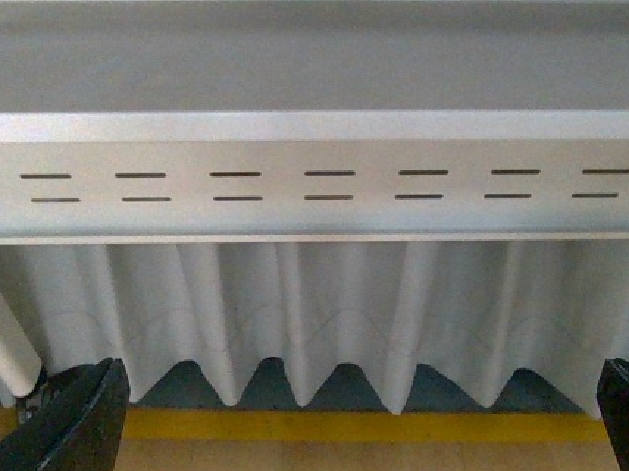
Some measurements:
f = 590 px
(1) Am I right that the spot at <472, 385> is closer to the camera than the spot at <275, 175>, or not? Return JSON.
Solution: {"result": false}
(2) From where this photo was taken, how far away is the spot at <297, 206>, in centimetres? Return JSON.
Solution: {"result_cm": 54}
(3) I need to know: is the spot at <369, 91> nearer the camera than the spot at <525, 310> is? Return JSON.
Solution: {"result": true}
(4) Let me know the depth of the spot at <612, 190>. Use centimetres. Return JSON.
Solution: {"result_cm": 55}
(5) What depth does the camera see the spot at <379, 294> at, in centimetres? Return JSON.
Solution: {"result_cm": 75}
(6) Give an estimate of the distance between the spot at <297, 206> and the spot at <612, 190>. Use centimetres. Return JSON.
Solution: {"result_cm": 29}
